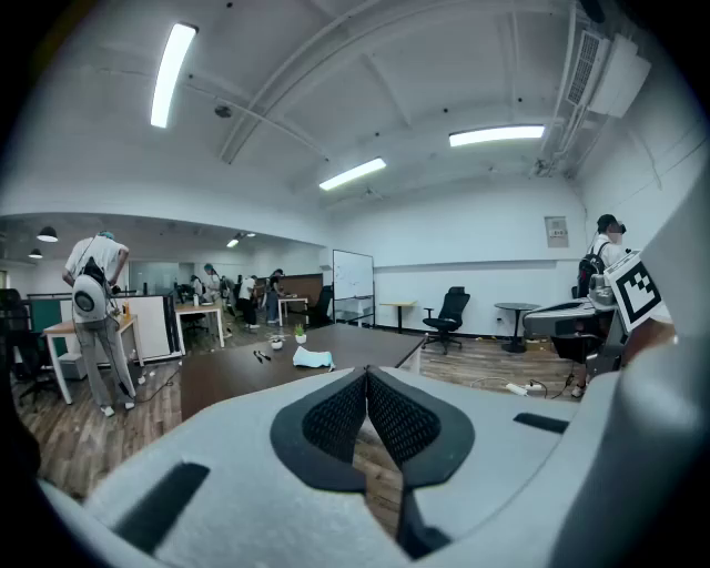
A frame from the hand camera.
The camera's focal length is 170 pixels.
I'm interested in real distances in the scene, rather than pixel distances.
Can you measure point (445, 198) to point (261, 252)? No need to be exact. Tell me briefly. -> Around 22 feet, point to point.
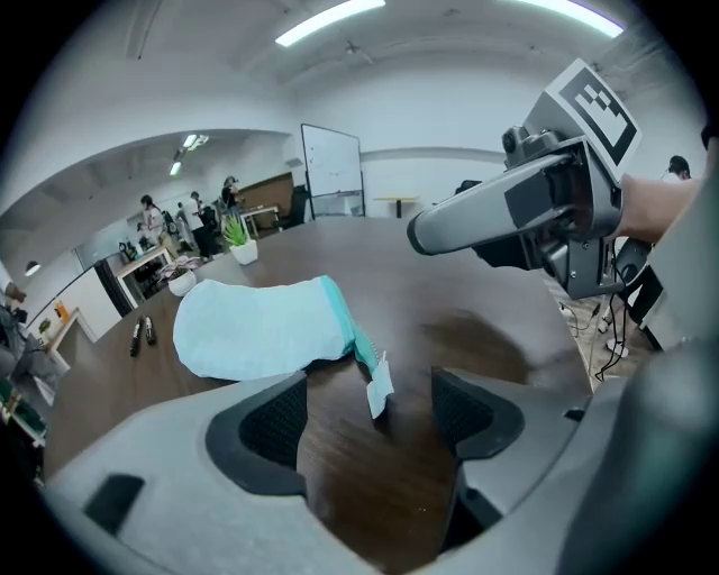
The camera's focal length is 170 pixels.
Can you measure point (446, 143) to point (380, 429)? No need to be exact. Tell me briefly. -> Around 10 feet, point to point.
